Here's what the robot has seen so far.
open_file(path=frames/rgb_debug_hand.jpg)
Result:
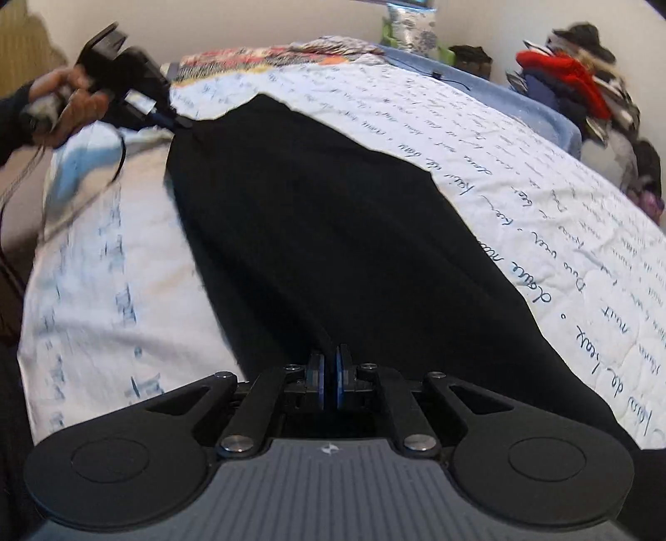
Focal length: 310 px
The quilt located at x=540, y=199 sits 317 millimeters from the camera.
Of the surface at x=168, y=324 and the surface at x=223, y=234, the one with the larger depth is the surface at x=223, y=234.
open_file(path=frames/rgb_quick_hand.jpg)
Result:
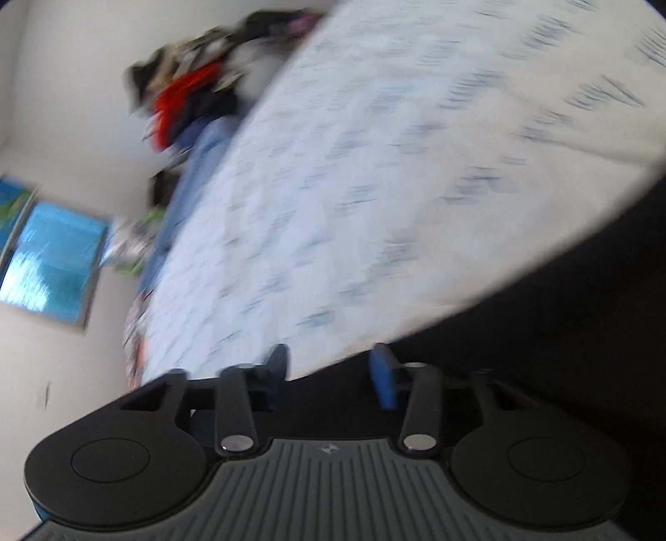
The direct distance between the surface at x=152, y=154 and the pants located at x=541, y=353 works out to 3207 millimeters.
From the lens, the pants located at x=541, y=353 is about 86 millimeters away.
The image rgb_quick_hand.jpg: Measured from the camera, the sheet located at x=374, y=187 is 200 millimeters away.
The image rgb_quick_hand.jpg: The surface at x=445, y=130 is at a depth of 160 millimeters.
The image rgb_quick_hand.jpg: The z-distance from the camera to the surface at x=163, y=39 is 1535 millimeters.
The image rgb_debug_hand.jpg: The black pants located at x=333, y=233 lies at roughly 192 millimeters from the camera.
